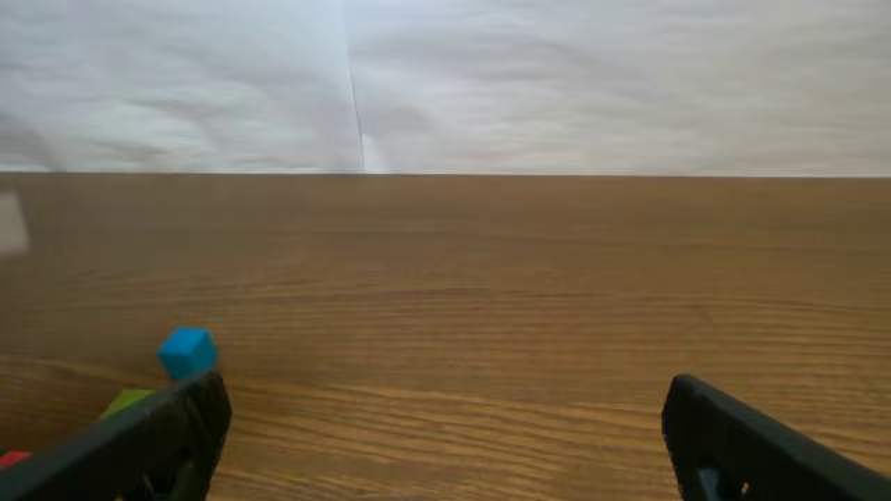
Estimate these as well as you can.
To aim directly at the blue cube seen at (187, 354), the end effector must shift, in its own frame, down.
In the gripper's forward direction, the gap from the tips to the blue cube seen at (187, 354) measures 17.9 cm.
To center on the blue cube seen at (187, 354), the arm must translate left.
